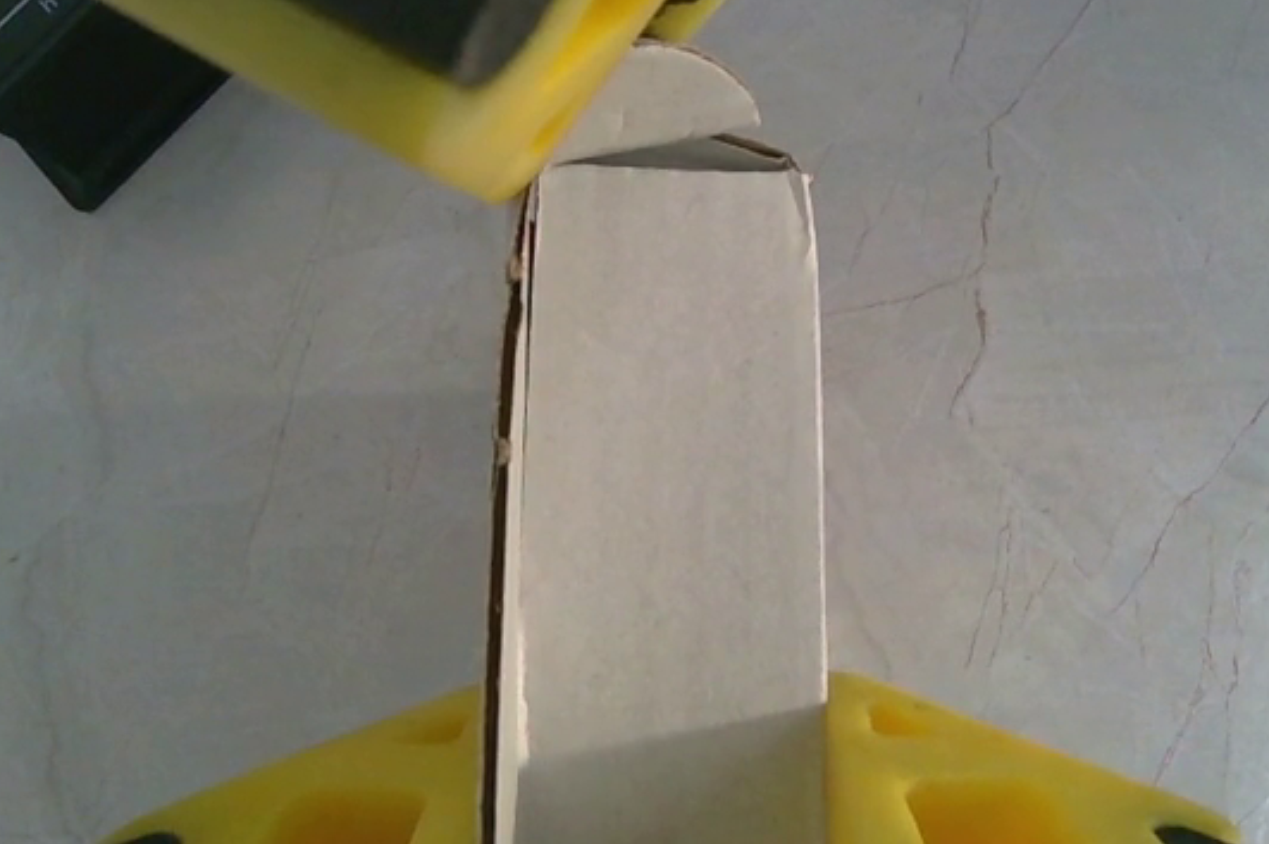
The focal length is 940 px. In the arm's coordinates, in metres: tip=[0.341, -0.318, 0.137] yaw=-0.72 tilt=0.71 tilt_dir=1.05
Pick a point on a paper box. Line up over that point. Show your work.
Paper box: pixel (664, 520)
Going straight down, the gripper lands at: (662, 734)
Error right in the picture ~ 0.003 m
Error up in the picture ~ 0.020 m
Picture right, in the arm's axes = (cos(yaw), sin(yaw)) = (cos(-0.72), sin(-0.72)) = (0.752, -0.659)
Picture up, in the arm's axes = (-sin(yaw), cos(yaw)) = (0.659, 0.752)
Move = error right * picture right + error up * picture up = 0.003 * (0.752, -0.659) + 0.020 * (0.659, 0.752) = (0.015, 0.013) m
New position = tip + move = (0.341, -0.318) + (0.015, 0.013) = (0.356, -0.305) m
Distance to move = sqrt(0.015**2 + 0.013**2) = 0.01985 m
Already lined up (within 0.02 m)? 0.01985 < 0.02, so yes
